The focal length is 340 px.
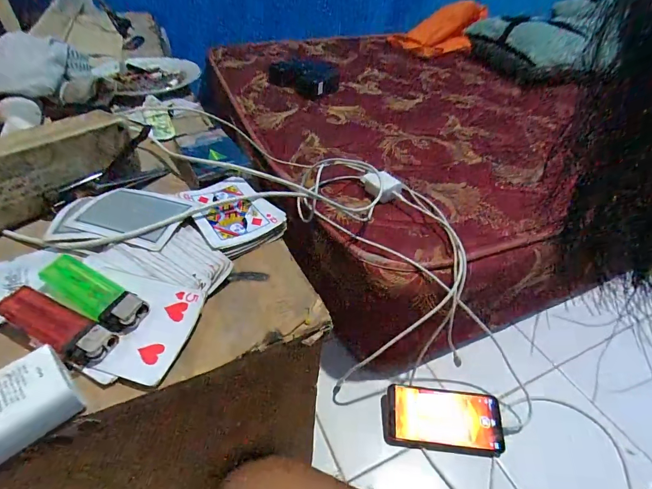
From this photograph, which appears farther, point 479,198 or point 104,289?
point 479,198

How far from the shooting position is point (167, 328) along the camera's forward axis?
0.210 meters

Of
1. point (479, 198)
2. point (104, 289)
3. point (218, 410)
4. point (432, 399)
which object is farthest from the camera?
point (479, 198)

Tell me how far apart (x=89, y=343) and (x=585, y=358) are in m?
0.725

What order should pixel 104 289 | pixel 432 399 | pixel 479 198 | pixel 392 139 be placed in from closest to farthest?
pixel 104 289, pixel 432 399, pixel 479 198, pixel 392 139

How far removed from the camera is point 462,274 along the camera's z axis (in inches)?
17.72

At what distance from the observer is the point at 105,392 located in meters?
0.187

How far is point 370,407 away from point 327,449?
90mm

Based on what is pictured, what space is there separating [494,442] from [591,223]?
13.82 inches

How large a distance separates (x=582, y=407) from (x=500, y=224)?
1.022 ft

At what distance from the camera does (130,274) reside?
23.6 centimetres

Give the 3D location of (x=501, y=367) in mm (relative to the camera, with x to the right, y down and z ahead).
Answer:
(288, 202, 562)

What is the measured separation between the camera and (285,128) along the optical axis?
79.2cm

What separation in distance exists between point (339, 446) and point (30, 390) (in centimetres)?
41.6

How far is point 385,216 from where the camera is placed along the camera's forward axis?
527 millimetres

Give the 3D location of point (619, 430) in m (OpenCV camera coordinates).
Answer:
(0.430, 0.273, 0.504)

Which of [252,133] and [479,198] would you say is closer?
[479,198]

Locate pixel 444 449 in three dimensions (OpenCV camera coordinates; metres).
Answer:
(0.167, 0.288, 0.479)

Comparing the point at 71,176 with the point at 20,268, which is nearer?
the point at 20,268

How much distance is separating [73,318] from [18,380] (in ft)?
0.143

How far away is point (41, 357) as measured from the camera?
17.7cm

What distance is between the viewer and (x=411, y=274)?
0.445 m

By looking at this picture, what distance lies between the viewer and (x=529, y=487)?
1.486 feet
